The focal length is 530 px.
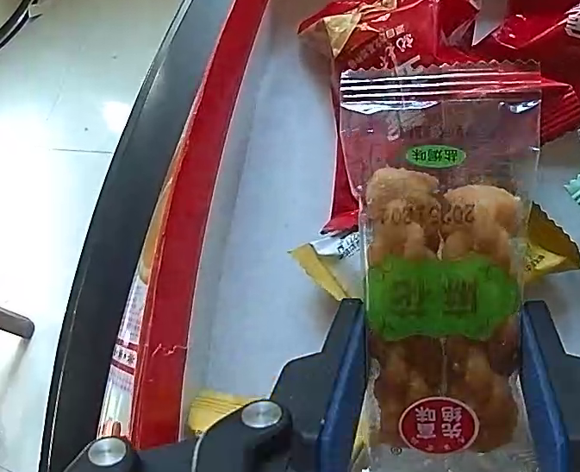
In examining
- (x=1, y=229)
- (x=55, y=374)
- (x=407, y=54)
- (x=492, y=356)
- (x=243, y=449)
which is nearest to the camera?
(x=243, y=449)

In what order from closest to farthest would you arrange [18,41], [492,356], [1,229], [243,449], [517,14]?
[243,449] < [492,356] < [517,14] < [1,229] < [18,41]

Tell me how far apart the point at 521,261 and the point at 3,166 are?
4.871 feet

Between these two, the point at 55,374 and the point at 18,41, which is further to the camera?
the point at 18,41

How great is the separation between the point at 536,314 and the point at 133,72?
1357mm

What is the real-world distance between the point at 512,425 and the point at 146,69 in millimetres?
1341

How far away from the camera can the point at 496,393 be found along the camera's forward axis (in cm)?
10.3

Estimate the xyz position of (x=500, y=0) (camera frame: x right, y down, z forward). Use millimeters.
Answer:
(66, -77, 151)

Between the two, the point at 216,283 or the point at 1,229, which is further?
the point at 1,229

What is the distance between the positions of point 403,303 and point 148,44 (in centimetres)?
137.8

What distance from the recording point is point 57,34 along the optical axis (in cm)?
144.4

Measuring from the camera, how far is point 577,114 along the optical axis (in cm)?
12.4

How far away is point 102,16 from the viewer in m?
1.41

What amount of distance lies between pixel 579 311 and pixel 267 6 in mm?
144

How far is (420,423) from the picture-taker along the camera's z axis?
107 mm

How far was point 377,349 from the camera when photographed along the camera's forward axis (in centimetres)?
11.1

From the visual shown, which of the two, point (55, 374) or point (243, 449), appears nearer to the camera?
point (243, 449)

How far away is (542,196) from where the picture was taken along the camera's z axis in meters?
0.14

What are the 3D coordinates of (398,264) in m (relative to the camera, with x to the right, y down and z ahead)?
(0.022, 0.006, 0.109)

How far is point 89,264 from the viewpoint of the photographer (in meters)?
0.22

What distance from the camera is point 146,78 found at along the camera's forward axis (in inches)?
9.75

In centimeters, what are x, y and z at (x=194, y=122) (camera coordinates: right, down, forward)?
(-2.9, -3.2, 15.0)
